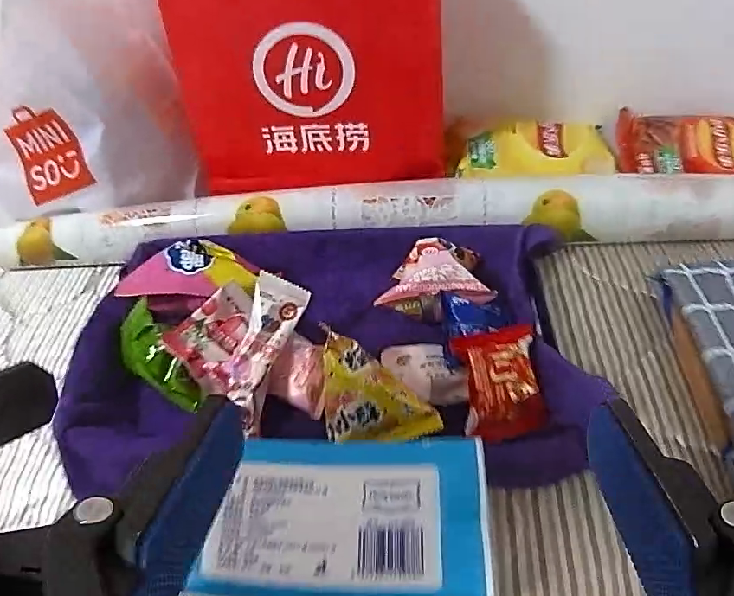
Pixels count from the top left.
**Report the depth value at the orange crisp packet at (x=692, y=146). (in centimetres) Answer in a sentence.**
The orange crisp packet at (x=692, y=146) lies at roughly 45.8 centimetres from the camera.

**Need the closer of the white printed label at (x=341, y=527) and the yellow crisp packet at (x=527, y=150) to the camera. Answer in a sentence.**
Of the two, the white printed label at (x=341, y=527) and the yellow crisp packet at (x=527, y=150), the one nearest the camera is the white printed label.

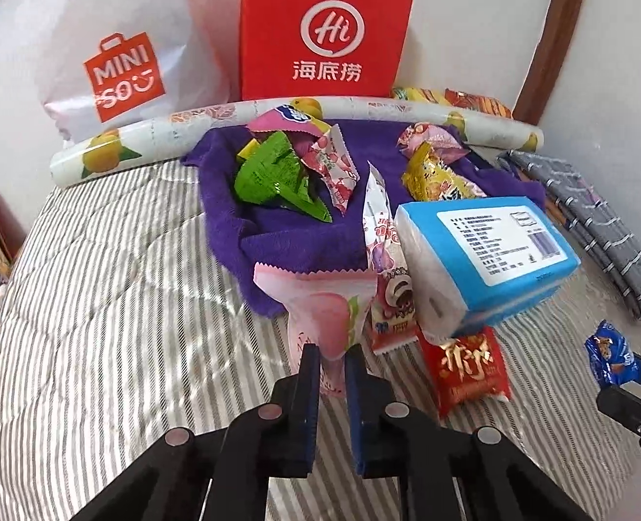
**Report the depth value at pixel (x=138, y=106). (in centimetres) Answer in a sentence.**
Pixel (x=138, y=106) lies at roughly 27.1 centimetres from the camera.

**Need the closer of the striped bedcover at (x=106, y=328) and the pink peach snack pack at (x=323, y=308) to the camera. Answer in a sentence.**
Of the two, the striped bedcover at (x=106, y=328) and the pink peach snack pack at (x=323, y=308), the one nearest the camera is the pink peach snack pack.

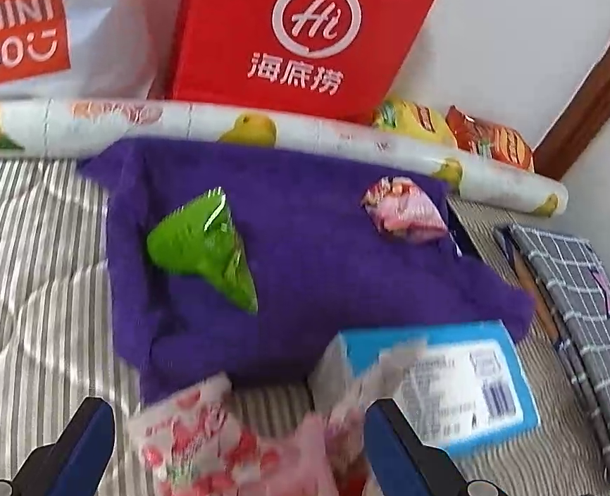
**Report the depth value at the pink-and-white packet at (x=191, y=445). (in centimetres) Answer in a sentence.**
The pink-and-white packet at (x=191, y=445) lies at roughly 21.1 centimetres from the camera.

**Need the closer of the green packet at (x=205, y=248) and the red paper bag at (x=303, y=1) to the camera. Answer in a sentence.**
Of the two, the green packet at (x=205, y=248) and the red paper bag at (x=303, y=1), the one nearest the camera is the green packet.

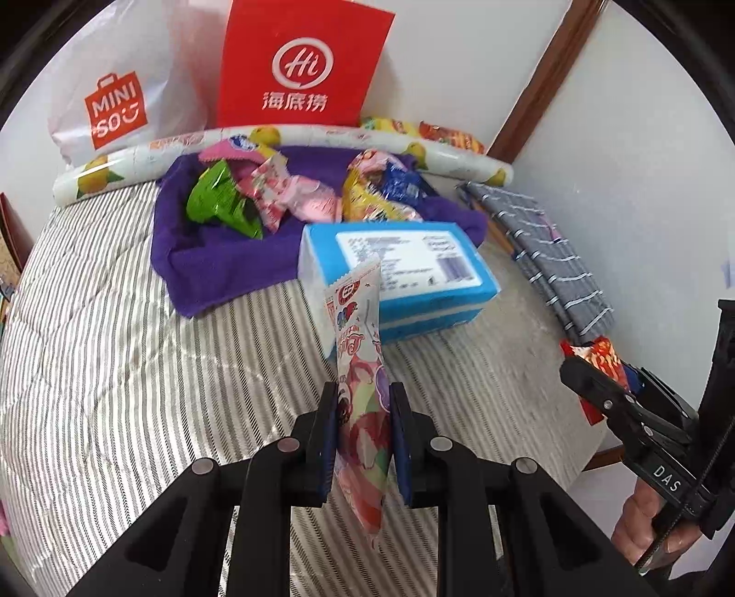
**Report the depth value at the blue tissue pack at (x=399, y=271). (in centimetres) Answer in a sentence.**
The blue tissue pack at (x=399, y=271) lies at roughly 19.9 centimetres from the camera.

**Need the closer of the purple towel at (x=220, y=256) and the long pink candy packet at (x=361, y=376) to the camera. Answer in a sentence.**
Of the two, the purple towel at (x=220, y=256) and the long pink candy packet at (x=361, y=376), the one nearest the camera is the long pink candy packet.

